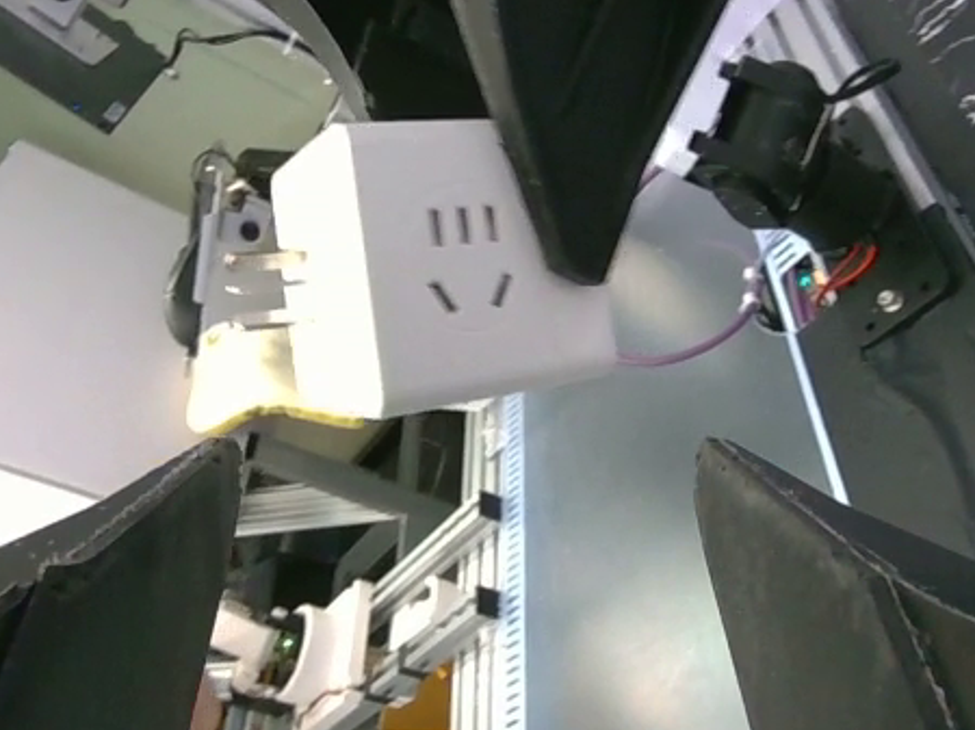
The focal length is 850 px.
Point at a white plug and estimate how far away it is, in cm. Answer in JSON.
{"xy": [427, 304], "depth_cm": 17.1}
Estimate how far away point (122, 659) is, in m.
0.10
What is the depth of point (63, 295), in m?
2.26
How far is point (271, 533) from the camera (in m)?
3.02
